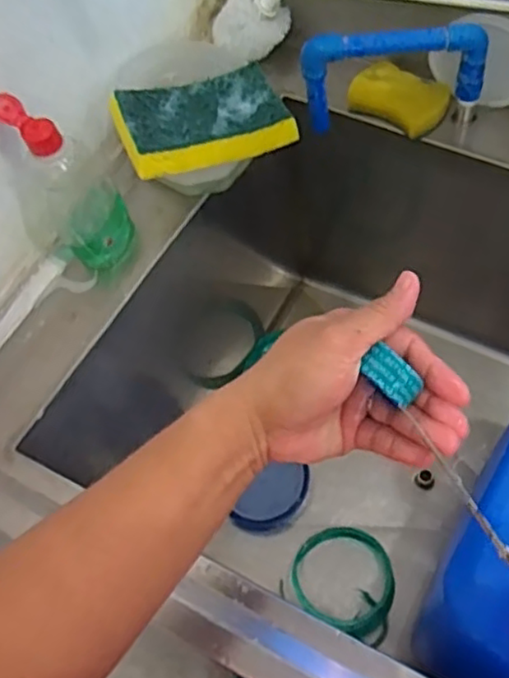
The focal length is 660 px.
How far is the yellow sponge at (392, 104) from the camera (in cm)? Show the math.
Edge pixels: (352, 78), (443, 119)
Real size ≈ 11.0 cm
Size in pixels = √((443 - 352)² + (119 - 78)²) = 100 px
Depth = focal length × real size / size in pixels = 660 × 11.0 / 100 = 72.6 cm
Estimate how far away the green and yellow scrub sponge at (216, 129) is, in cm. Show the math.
Edge pixels: (119, 139), (284, 104)
Real size ≈ 15.6 cm
Size in pixels = √((284 - 119)² + (139 - 104)²) = 169 px
Depth = focal length × real size / size in pixels = 660 × 15.6 / 169 = 60.9 cm
